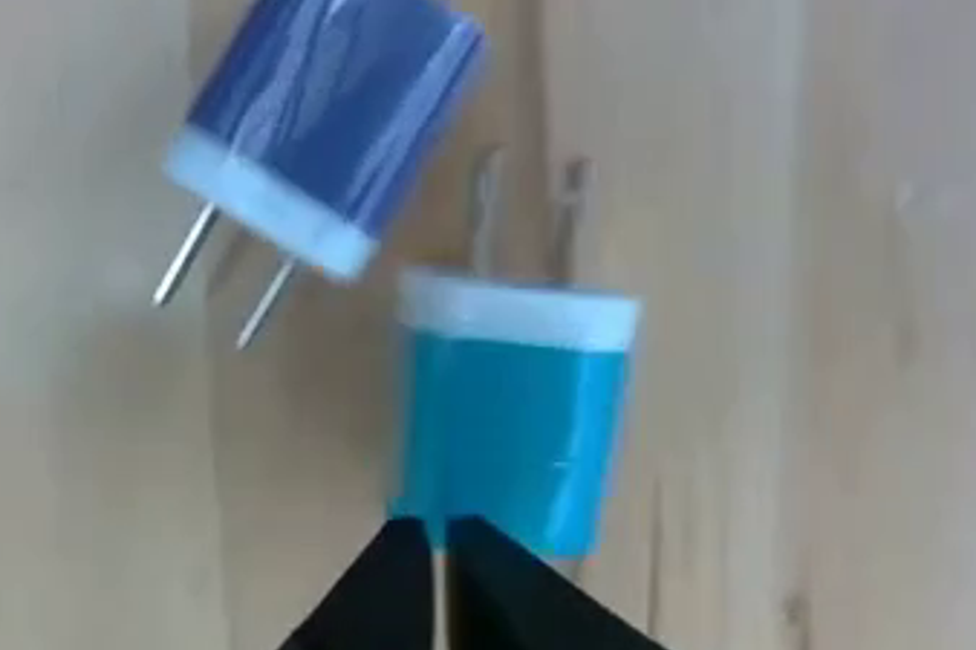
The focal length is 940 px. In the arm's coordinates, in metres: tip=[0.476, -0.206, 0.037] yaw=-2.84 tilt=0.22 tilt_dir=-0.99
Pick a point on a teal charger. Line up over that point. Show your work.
Teal charger: pixel (521, 423)
Spot straight below the gripper: (447, 483)
Error right in the image ≈ 0.009 m
Error up in the image ≈ 0.015 m
Image right, in the arm's axes = (cos(yaw), sin(yaw)) = (cos(-2.84), sin(-2.84)) = (-0.955, -0.297)
Image up, in the arm's axes = (-sin(yaw), cos(yaw)) = (0.297, -0.955)
Move = error right * image right + error up * image up = 0.009 * (-0.955, -0.297) + 0.015 * (0.297, -0.955) = (-0.004, -0.017) m
Target = tip + move = (0.476, -0.206) + (-0.004, -0.017) = (0.472, -0.223) m
Length of the move = sqrt((-0.004)^2 + (-0.017)^2) = 0.017 m
Lined up before the move (within 0.02 m)? 0.017 < 0.02, so yes
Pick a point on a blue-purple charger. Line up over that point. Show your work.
Blue-purple charger: pixel (321, 108)
Spot straight below the gripper: (447, 483)
Error right in the image ≈ -0.016 m
Error up in the image ≈ 0.053 m
Image right, in the arm's axes = (cos(yaw), sin(yaw)) = (cos(-2.84), sin(-2.84)) = (-0.955, -0.297)
Image up, in the arm's axes = (-sin(yaw), cos(yaw)) = (0.297, -0.955)
Move = error right * image right + error up * image up = -0.016 * (-0.955, -0.297) + 0.053 * (0.297, -0.955) = (0.031, -0.046) m
Target = tip + move = (0.476, -0.206) + (0.031, -0.046) = (0.507, -0.252) m
Length of the move = sqrt(0.031^2 + (-0.046)^2) = 0.055 m
Lined up before the move (within 0.02 m)? 0.055 >= 0.02, so no
